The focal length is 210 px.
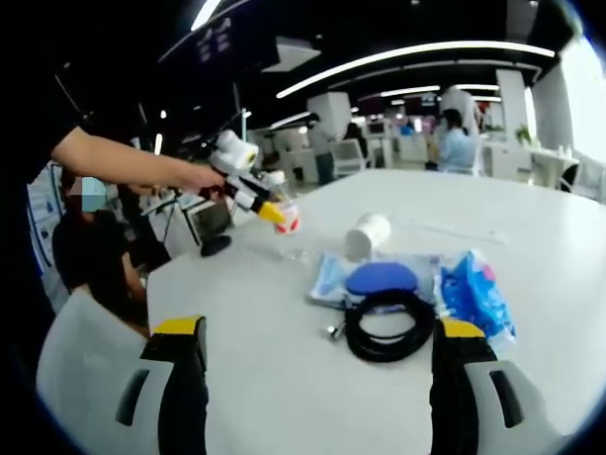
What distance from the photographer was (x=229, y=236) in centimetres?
59.3

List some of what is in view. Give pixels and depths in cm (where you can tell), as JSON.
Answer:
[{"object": "white roll", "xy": [368, 234], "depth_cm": 32.4}, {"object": "cable coil", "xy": [388, 328]}, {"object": "blue pouch", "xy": [381, 278], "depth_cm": 29.4}, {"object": "blue packet", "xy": [470, 294], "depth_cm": 17.6}]

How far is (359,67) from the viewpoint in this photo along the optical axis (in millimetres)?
4100

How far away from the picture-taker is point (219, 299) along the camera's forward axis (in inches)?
13.82

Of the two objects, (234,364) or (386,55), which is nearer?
(234,364)

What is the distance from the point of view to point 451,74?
3054 mm

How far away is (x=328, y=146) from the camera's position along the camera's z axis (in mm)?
3246

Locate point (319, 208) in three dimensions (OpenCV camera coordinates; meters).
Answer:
(0.056, -0.064, 0.692)

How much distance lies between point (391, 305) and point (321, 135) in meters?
3.50

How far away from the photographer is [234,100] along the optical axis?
718mm

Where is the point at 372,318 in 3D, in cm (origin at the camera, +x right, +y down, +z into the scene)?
(8.8, 11.9, 24.2)

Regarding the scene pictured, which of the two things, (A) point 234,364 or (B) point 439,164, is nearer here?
(A) point 234,364

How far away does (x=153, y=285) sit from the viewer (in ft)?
1.45

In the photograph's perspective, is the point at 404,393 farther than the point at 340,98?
No

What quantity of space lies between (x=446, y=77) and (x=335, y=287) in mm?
5865

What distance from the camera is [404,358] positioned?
17.5cm

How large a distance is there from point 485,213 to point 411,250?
0.938ft

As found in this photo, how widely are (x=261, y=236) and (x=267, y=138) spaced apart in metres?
5.21
